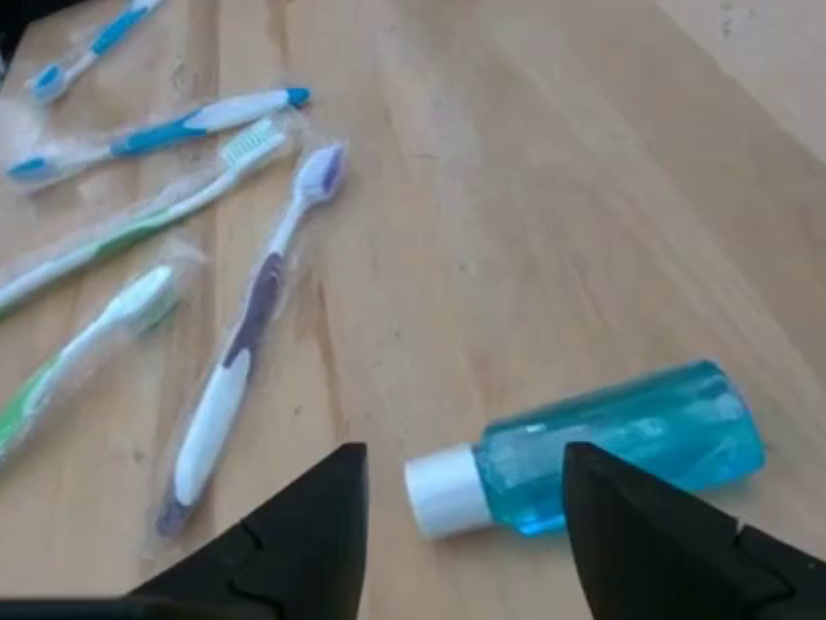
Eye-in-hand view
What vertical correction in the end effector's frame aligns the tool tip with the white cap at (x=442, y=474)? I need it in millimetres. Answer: For the arm to point straight at the white cap at (x=442, y=474), its up/down shift in gripper coordinates is 35 mm down.
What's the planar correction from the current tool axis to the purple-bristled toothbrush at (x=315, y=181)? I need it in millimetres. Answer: To line the gripper up with the purple-bristled toothbrush at (x=315, y=181) in its own frame, it should move 49 mm to the left and 28 mm up.
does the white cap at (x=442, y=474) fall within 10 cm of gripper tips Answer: Yes.
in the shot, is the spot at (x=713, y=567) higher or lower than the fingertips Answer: In the shot, the spot at (x=713, y=567) appears lower than the fingertips.
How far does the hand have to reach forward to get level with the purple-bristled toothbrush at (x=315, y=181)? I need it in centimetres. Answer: 19.9 cm along the approach axis.
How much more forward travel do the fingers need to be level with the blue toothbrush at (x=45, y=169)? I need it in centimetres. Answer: Roughly 28.9 cm ahead of the tips.
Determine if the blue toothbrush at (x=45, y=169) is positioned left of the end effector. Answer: Yes.
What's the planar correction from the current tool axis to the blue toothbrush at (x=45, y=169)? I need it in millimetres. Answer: Aligning the claw with the blue toothbrush at (x=45, y=169) in gripper coordinates takes 217 mm to the left and 26 mm up.
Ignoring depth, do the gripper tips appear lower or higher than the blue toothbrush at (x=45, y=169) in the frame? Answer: The gripper tips are lower in the frame.
